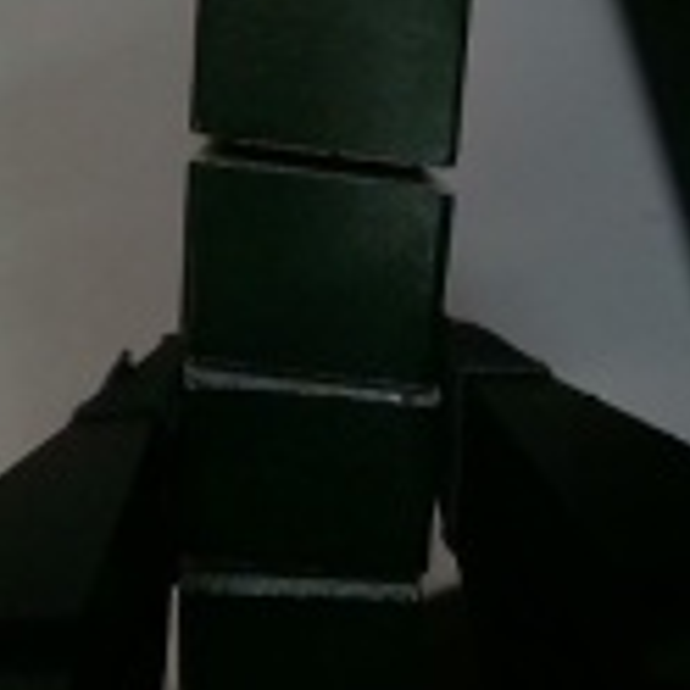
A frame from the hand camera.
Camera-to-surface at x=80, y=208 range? ~0.234 meters.
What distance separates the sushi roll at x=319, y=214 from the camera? ~0.116 meters.
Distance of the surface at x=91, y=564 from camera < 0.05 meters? No.
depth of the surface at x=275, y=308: ~0.118 meters.
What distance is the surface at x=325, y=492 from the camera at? ~0.121 meters.
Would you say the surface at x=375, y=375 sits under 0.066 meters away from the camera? No.
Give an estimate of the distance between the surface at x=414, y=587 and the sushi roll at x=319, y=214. ~0.041 meters.
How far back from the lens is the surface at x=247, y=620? ~0.122 meters.
